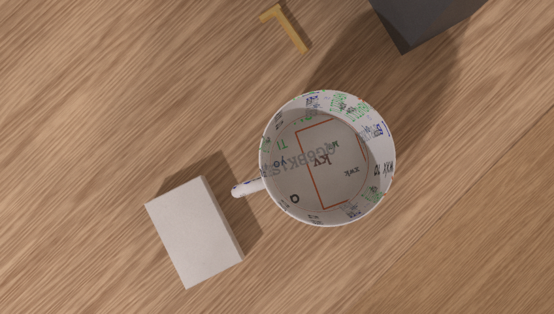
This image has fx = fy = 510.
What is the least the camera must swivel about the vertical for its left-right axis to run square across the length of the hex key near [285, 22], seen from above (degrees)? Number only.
32
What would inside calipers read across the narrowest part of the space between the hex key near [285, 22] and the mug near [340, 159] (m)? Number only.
0.054
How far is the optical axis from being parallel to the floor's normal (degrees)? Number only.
4
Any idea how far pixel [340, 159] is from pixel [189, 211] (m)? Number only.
0.137
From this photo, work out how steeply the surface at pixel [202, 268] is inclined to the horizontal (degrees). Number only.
0
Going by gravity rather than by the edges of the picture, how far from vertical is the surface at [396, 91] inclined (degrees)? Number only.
90
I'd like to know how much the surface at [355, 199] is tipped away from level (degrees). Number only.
80
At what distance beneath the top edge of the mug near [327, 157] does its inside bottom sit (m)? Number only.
0.076
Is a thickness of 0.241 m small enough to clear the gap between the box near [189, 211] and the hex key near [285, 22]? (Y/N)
N
